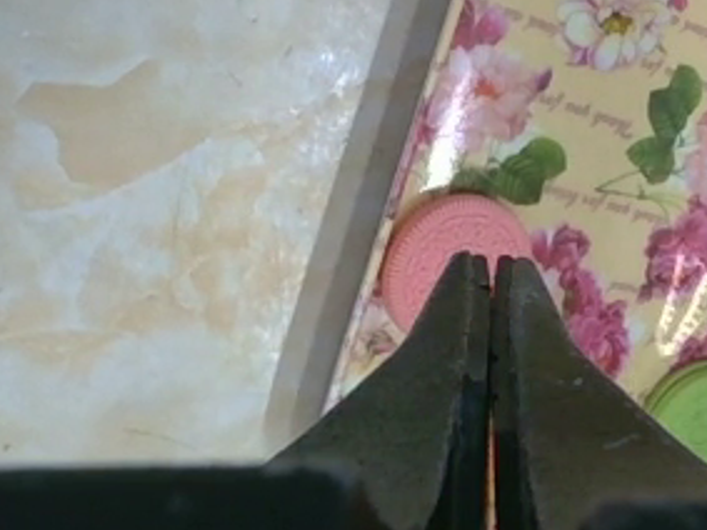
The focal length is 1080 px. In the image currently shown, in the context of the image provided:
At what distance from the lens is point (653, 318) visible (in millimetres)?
341

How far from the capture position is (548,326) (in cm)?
11.5

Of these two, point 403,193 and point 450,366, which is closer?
point 450,366

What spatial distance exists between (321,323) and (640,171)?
106mm

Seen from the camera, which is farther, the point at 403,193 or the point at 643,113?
the point at 643,113

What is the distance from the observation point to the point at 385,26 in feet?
0.908

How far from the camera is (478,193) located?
0.300 m

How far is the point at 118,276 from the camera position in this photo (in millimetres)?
274

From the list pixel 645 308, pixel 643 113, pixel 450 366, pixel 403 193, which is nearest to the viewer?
pixel 450 366

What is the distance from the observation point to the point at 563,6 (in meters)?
0.291

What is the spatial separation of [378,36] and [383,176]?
0.038m

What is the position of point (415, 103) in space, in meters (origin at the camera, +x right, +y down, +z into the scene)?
(0.017, -0.043, 0.288)

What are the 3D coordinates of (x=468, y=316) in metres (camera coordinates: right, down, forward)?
(0.013, 0.005, 0.118)

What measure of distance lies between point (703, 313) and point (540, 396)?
0.894ft

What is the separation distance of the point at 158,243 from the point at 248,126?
0.036m

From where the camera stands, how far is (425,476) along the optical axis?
79 mm

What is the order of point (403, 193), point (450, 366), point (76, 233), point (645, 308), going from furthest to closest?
1. point (645, 308)
2. point (403, 193)
3. point (76, 233)
4. point (450, 366)

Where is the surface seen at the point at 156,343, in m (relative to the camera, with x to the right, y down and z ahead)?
(-0.048, 0.019, 0.285)

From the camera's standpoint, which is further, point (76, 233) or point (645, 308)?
point (645, 308)

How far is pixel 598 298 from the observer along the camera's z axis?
33.0 centimetres

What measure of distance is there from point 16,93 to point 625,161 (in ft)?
0.558

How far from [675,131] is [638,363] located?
77 millimetres

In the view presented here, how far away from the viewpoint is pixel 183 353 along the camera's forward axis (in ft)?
0.947
